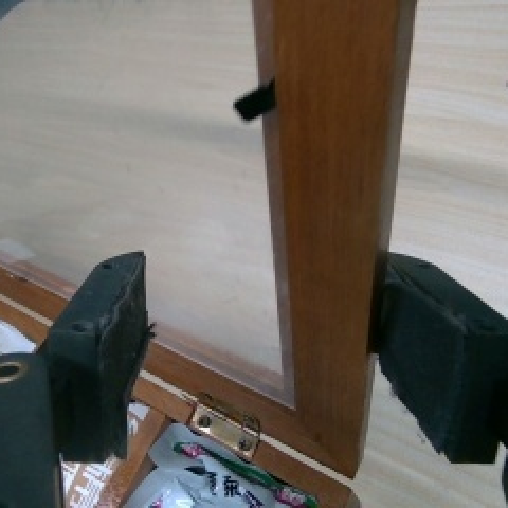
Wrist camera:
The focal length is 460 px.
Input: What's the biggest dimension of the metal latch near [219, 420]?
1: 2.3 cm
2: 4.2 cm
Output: 1
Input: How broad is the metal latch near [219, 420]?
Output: 1.1 cm
